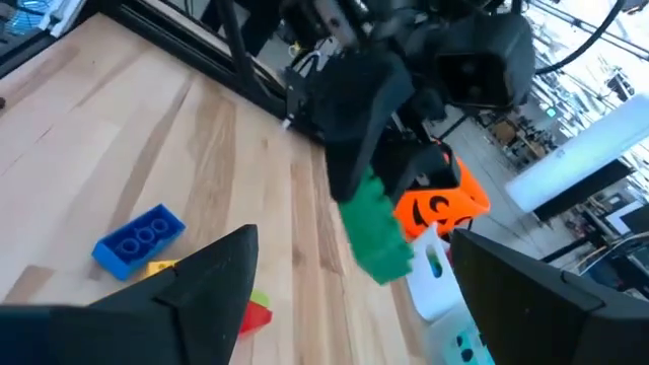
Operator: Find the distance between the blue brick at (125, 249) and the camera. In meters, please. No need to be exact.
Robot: Close to 0.26 m.
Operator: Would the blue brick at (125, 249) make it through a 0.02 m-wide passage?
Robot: nope
